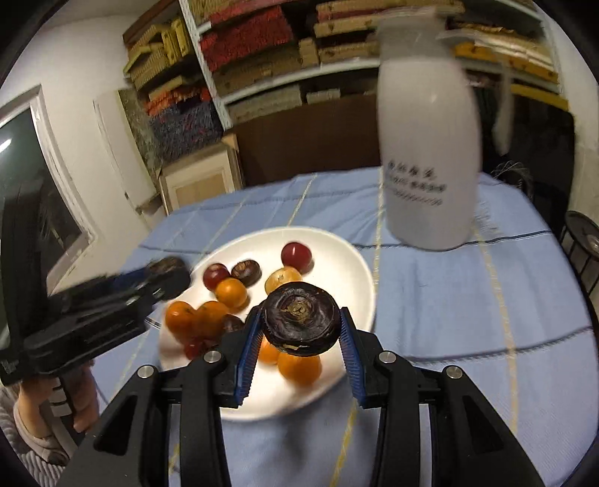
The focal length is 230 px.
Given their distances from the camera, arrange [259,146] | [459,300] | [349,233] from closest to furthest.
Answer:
[459,300], [349,233], [259,146]

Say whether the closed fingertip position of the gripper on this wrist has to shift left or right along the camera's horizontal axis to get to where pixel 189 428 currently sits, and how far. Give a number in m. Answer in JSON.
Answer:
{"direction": "left", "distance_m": 0.030}

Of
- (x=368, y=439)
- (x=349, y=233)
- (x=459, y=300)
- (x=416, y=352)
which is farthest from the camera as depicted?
(x=349, y=233)

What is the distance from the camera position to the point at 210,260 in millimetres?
322

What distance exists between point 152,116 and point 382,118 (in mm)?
1604

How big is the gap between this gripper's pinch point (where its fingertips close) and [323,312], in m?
0.023

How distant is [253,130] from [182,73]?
0.815 m

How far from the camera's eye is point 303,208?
43.0cm

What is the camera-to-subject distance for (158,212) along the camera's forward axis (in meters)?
1.345

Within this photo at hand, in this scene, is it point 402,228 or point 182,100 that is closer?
point 402,228

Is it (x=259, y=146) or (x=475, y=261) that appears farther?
(x=259, y=146)

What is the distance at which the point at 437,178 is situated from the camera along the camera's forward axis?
20.8 centimetres

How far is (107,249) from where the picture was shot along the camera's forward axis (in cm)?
100.1

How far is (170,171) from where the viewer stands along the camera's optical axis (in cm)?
120.7

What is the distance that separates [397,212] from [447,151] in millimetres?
108

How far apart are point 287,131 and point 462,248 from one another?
954 millimetres

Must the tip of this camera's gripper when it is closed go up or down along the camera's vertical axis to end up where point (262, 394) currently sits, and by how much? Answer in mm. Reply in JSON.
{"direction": "down", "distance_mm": 91}

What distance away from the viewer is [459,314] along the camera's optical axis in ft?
0.628

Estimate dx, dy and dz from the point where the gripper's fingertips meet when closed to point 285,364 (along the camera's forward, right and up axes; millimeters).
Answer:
(43, -14, -52)

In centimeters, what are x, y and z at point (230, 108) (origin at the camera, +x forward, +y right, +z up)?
(99.3, -37.1, 76.8)

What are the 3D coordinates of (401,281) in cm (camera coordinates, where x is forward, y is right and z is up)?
(24.8, 11.6, -3.1)

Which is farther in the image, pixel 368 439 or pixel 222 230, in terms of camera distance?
pixel 222 230

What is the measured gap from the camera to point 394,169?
0.241 m

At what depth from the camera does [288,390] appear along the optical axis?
17.6cm

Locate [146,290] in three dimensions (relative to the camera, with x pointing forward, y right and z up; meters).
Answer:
(0.122, -0.099, -0.023)

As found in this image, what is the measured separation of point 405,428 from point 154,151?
1.752m

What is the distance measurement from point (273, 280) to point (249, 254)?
99 mm
